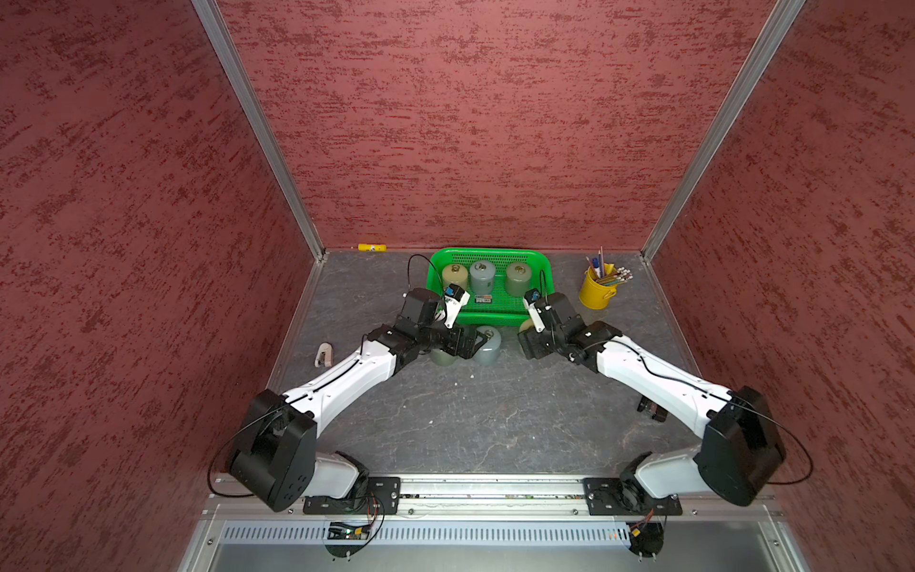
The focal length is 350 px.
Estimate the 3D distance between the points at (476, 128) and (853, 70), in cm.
72.6
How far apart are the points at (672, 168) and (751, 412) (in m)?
0.815
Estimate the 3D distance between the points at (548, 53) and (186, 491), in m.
1.204
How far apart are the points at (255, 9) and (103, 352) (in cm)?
71.9
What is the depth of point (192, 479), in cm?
70.8
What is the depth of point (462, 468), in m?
0.792
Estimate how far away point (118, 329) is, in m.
0.552
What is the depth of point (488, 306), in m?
1.084
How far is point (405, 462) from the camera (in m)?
0.803
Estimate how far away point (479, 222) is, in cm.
117.4
